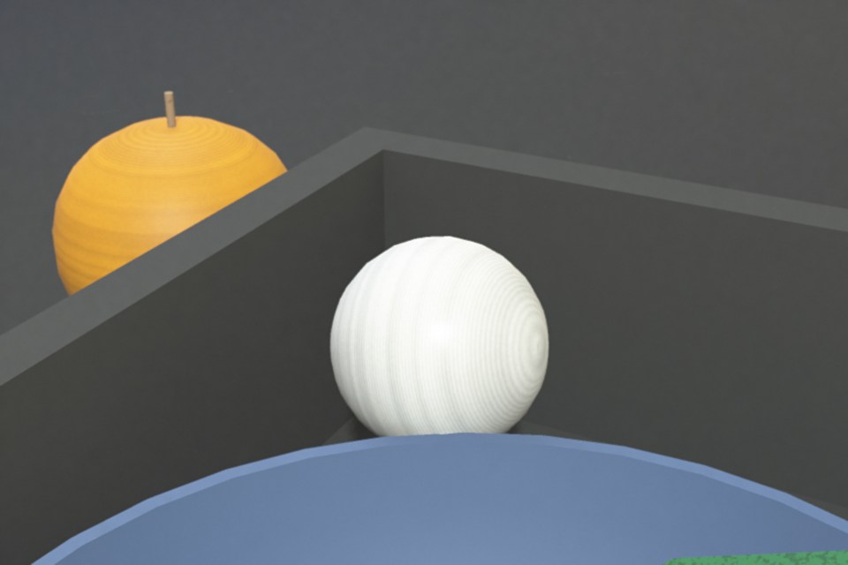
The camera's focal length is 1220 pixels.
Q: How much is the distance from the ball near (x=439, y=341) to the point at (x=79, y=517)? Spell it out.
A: eight centimetres
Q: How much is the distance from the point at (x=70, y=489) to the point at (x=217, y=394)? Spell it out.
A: five centimetres
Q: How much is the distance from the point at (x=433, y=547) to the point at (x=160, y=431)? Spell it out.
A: seven centimetres
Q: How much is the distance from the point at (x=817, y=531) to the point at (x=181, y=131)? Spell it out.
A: twenty-two centimetres
